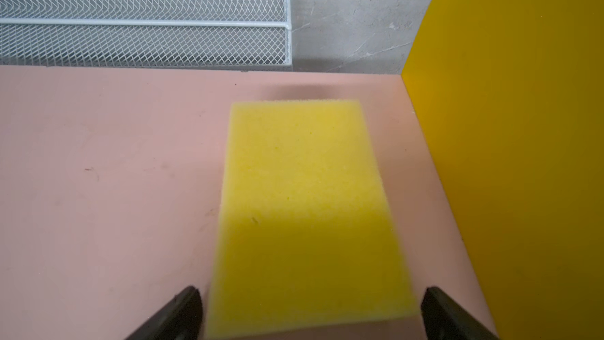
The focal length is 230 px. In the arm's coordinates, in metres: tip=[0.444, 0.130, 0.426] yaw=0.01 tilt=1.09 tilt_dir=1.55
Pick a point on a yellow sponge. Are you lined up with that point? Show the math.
Yellow sponge: at (300, 208)
Spot straight below the gripper: (310, 296)
Gap right in the image ≈ -0.005 m
Gap up in the image ≈ 0.028 m
Image right, in the arm's axes = (cos(yaw), sin(yaw)) = (cos(0.01), sin(0.01)) = (1.000, 0.010)
Image up, in the arm's axes = (-sin(yaw), cos(yaw)) = (-0.010, 1.000)
Move = gap right × image right + gap up × image up = -0.005 × (1.000, 0.010) + 0.028 × (-0.010, 1.000) = (-0.005, 0.028) m
Goal = tip + move = (0.444, 0.130) + (-0.005, 0.028) = (0.439, 0.158) m
Length of the move = √((-0.005)² + 0.028²) = 0.028 m
Lined up (within 0.02 m)? 0.028 ≥ 0.02, so no
